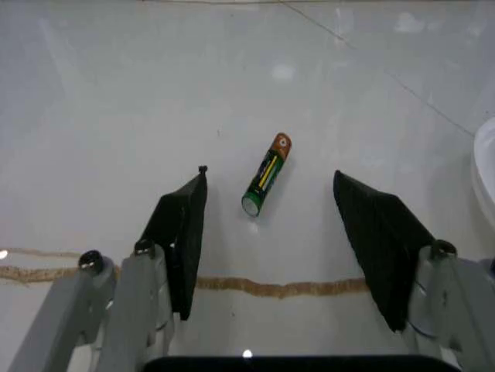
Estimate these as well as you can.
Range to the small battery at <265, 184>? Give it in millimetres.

117

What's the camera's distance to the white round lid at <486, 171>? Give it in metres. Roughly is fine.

0.12

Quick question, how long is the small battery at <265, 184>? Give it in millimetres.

41

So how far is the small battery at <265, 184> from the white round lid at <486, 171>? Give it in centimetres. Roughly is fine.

11

